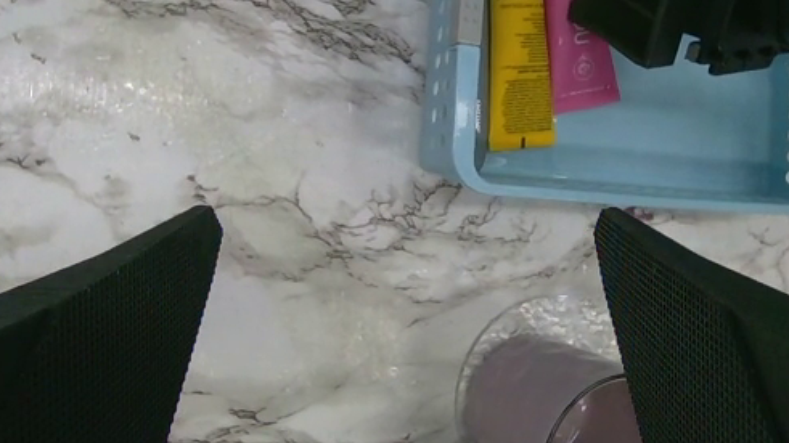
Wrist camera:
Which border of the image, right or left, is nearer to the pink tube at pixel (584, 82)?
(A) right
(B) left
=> (A) right
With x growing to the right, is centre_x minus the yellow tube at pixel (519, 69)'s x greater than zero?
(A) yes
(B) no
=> (B) no
